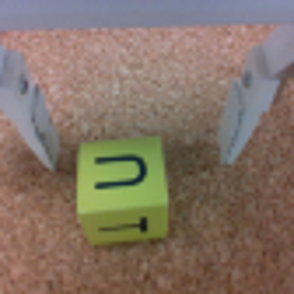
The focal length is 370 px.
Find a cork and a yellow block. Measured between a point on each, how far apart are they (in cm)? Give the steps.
Cork: at (159, 54), depth ≈ 24.2 cm
Yellow block: at (124, 190), depth ≈ 14.5 cm
Difference across the image ≈ 8.0 cm
Depth difference = 24.2 - 14.5 = 9.7 cm
Distance = sqrt(difference across the image^2 + depth difference^2) = sqrt(8.0^2 + 9.7^2) = 12.6 cm
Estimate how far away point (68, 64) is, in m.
0.23
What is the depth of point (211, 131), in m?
0.21
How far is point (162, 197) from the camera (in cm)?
14.3
